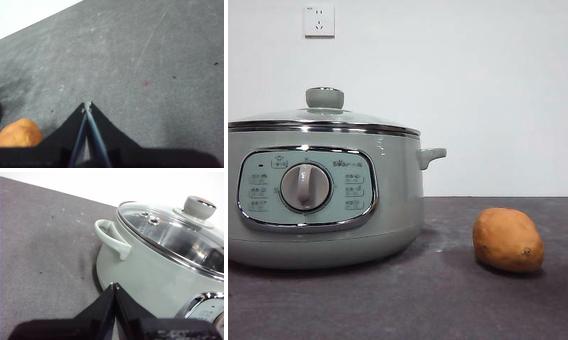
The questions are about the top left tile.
For the next grasp on the small oval orange-brown potato near [18, 134], shift left or shift right?
Left

In the wrist camera's image, what's the vertical gap between the small oval orange-brown potato near [18, 134] and the gripper's pointing direction?
3 in down

Forward gap along the gripper's axis between gripper tips and the small oval orange-brown potato near [18, 134]?
3 in

